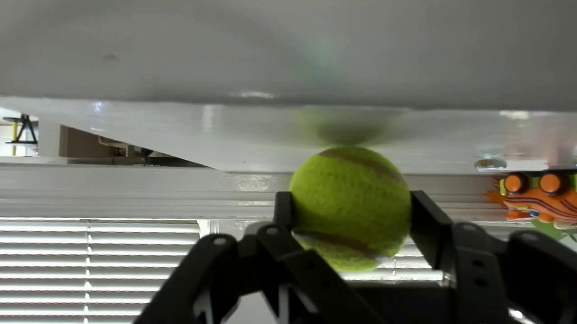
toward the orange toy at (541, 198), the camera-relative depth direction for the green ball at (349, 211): farther
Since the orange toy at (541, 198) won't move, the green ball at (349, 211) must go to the right in the image to meet it.
